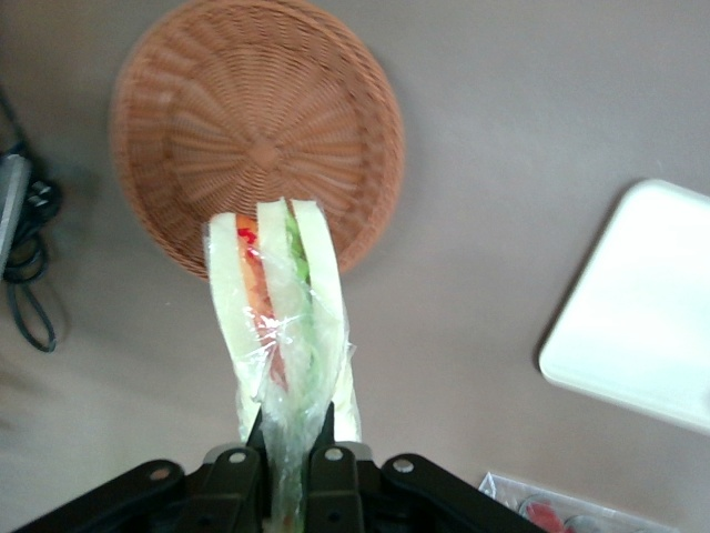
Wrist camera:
Estimate the distance from the camera to the empty basket at (256,133). Answer in inches.
Answer: Around 18.2 inches.
Not the pixel distance, the real one: how far is the empty basket at (256,133) from the sandwich at (277,323)? Answer in inches.
Answer: Around 14.5 inches.
distance from camera to the sandwich at (277,323)? Answer in inches.
Answer: Around 5.7 inches.
Tell me the distance between the camera and the spot at pixel (183,297). Answer in inches.
Answer: Around 21.3 inches.
camera to the spot at pixel (371,81) distance pls
Answer in inches.
Answer: Around 15.7 inches.
Between the spot at pixel (111,104) and the spot at pixel (297,345), what's closest to the camera?
Answer: The spot at pixel (297,345).
